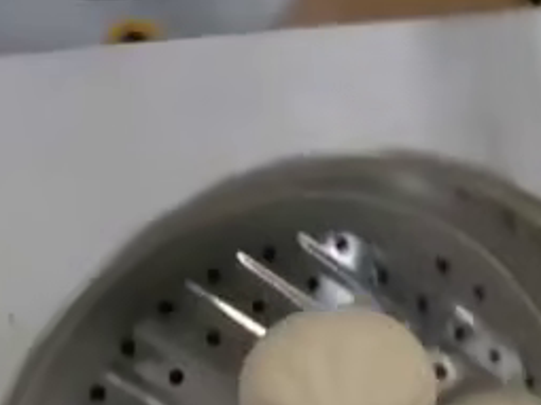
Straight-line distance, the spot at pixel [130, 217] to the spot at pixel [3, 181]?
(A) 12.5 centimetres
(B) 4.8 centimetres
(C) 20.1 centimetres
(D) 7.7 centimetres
D
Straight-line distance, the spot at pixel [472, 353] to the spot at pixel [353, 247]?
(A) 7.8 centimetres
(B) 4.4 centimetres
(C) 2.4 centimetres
A
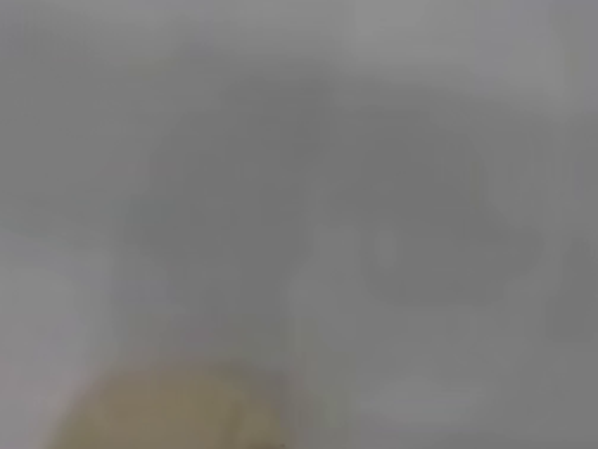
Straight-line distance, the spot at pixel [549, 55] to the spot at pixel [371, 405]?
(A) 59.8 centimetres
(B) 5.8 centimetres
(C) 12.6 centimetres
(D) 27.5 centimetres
C
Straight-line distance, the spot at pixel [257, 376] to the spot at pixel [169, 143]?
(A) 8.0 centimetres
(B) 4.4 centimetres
A
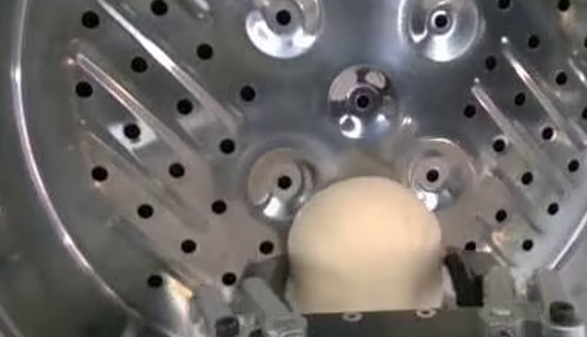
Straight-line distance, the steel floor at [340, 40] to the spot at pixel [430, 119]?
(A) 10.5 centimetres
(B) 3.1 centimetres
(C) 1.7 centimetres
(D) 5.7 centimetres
D
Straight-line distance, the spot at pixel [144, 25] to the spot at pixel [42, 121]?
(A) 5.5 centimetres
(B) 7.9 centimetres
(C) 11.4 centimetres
A
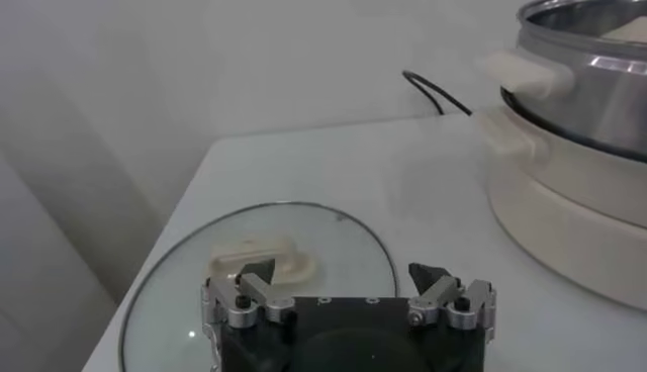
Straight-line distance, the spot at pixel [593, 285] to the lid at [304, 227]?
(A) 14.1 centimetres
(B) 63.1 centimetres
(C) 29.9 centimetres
C
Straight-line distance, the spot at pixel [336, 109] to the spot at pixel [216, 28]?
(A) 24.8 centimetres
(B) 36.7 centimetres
A
